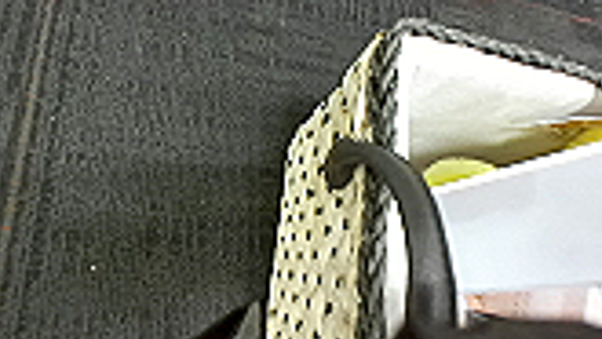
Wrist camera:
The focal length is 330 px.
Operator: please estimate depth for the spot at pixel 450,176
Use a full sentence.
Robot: Measured from the camera, the spot at pixel 450,176 is 24.1 cm away.
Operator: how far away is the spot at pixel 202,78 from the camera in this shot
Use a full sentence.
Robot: The spot at pixel 202,78 has a depth from the camera of 31.5 cm.
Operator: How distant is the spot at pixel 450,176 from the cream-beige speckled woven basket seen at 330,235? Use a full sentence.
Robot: distance from the cream-beige speckled woven basket seen at 330,235 to the spot at pixel 450,176 is roughly 11.2 cm
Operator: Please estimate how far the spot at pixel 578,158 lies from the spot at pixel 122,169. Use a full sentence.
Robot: The Euclidean distance from the spot at pixel 578,158 to the spot at pixel 122,169 measures 30.3 cm.
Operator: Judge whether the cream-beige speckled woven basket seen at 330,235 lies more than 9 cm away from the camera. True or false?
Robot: True.
